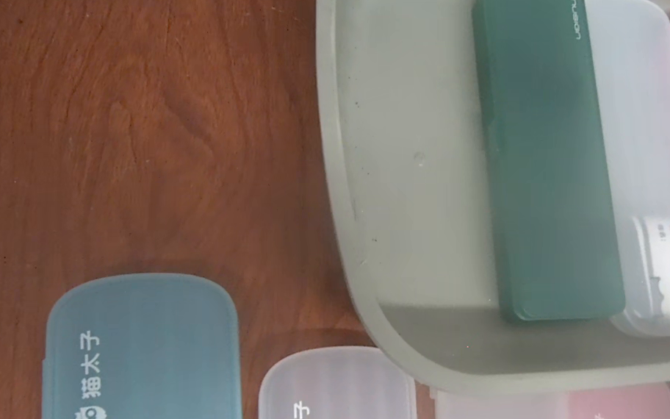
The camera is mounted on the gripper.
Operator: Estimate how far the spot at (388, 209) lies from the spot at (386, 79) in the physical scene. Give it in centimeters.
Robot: around 7.5 centimeters
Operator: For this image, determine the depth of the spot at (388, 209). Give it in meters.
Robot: around 0.276 meters
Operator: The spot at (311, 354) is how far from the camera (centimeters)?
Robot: around 24.0 centimeters
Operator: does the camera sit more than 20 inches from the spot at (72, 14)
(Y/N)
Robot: N
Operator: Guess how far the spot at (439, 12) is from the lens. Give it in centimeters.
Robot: around 31.7 centimeters
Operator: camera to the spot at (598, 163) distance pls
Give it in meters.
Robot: around 0.274 meters
